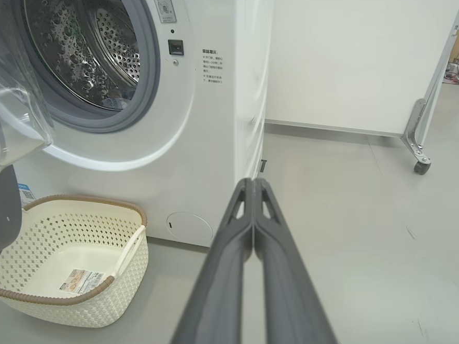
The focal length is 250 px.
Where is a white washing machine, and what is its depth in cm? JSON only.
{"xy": [152, 80], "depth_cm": 42.6}
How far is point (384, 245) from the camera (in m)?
0.712
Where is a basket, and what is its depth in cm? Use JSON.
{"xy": [67, 273], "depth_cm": 59.1}
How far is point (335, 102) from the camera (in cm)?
105.4
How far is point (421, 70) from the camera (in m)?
0.930
